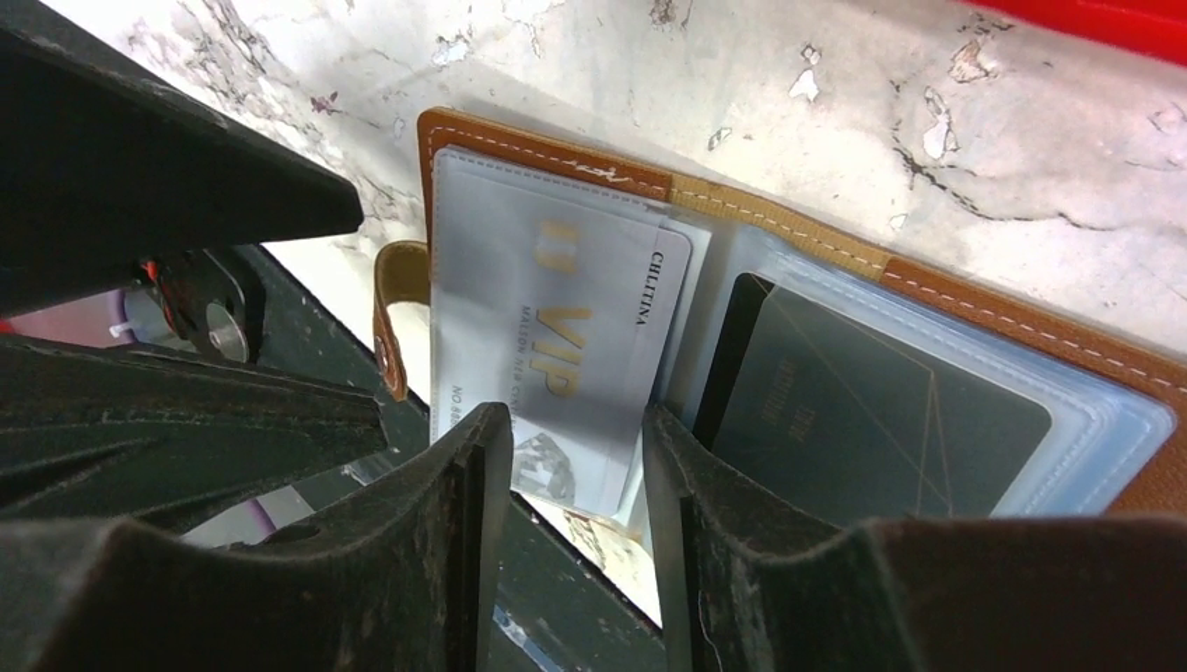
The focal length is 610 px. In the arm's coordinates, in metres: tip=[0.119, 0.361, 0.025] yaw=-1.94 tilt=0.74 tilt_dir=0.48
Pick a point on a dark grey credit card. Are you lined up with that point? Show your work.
Dark grey credit card: pixel (862, 427)
Going straight down, the gripper lands at: (576, 416)
Error right in the image: about 0.063 m
Error up in the image: about 0.015 m
Image right, in the arm's axes = (cos(yaw), sin(yaw)) = (cos(-1.94), sin(-1.94)) = (-0.361, -0.933)
Image up, in the arm's axes = (-sin(yaw), cos(yaw)) = (0.933, -0.361)
Move = error right * image right + error up * image up = 0.063 * (-0.361, -0.933) + 0.015 * (0.933, -0.361) = (-0.009, -0.064) m
Goal = tip + move = (0.119, 0.361) + (-0.009, -0.064) = (0.110, 0.297) m
Length of the move = sqrt((-0.009)^2 + (-0.064)^2) = 0.065 m
Lined up (within 0.02 m)? 0.065 >= 0.02, so no
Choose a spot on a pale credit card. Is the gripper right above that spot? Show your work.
Pale credit card: pixel (557, 269)
Going straight down, the gripper lands at: (576, 416)
Error right in the image: about 0.000 m
Error up in the image: about 0.039 m
Image right, in the arm's axes = (cos(yaw), sin(yaw)) = (cos(-1.94), sin(-1.94)) = (-0.361, -0.933)
Image up, in the arm's axes = (-sin(yaw), cos(yaw)) = (0.933, -0.361)
Move = error right * image right + error up * image up = 0.000 * (-0.361, -0.933) + 0.039 * (0.933, -0.361) = (0.036, -0.014) m
Goal = tip + move = (0.119, 0.361) + (0.036, -0.014) = (0.155, 0.347) m
Length of the move = sqrt(0.036^2 + (-0.014)^2) = 0.039 m
Lined up (within 0.02 m)? 0.039 >= 0.02, so no
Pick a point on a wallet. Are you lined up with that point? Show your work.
Wallet: pixel (937, 328)
Going straight down, the gripper lands at: (576, 416)
Error right in the image: about 0.072 m
Error up in the image: about 0.036 m
Image right, in the arm's axes = (cos(yaw), sin(yaw)) = (cos(-1.94), sin(-1.94)) = (-0.361, -0.933)
Image up, in the arm's axes = (-sin(yaw), cos(yaw)) = (0.933, -0.361)
Move = error right * image right + error up * image up = 0.072 * (-0.361, -0.933) + 0.036 * (0.933, -0.361) = (0.008, -0.080) m
Goal = tip + move = (0.119, 0.361) + (0.008, -0.080) = (0.127, 0.281) m
Length of the move = sqrt(0.008^2 + (-0.080)^2) = 0.080 m
Lined up (within 0.02 m)? 0.080 >= 0.02, so no
